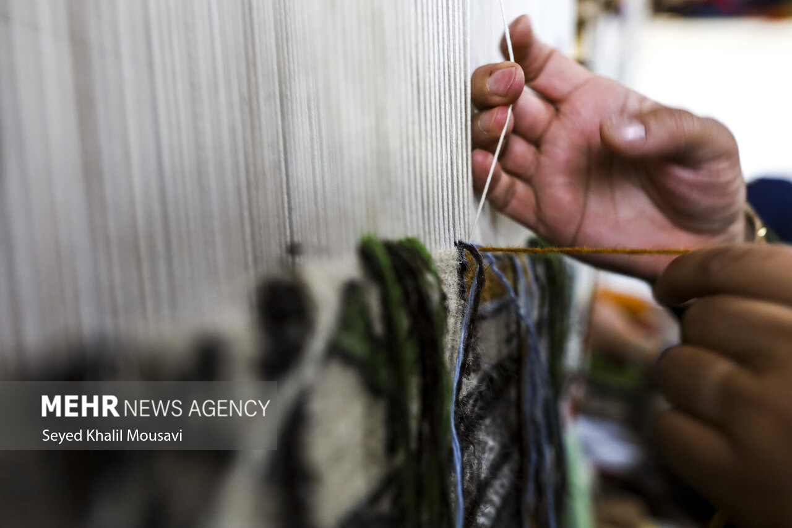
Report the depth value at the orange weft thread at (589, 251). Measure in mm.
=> 205 millimetres.
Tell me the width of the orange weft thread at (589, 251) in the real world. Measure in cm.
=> 0.2 centimetres.
